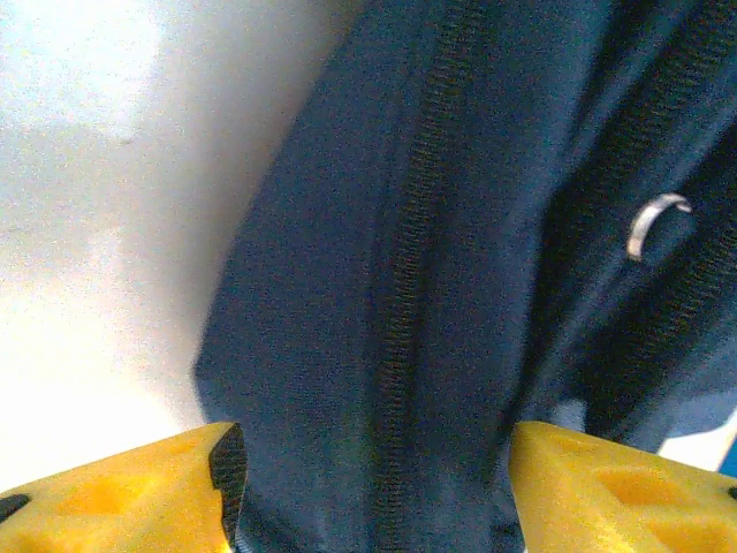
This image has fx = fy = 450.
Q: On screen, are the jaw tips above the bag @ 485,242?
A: No.
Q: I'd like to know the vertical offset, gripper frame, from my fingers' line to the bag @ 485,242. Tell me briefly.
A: Looks like 4.1 cm up.
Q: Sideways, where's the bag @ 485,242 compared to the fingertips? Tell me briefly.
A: Roughly 2.0 cm right for the bag @ 485,242.
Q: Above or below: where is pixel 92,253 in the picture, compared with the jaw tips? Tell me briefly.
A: In the picture, pixel 92,253 is above the jaw tips.
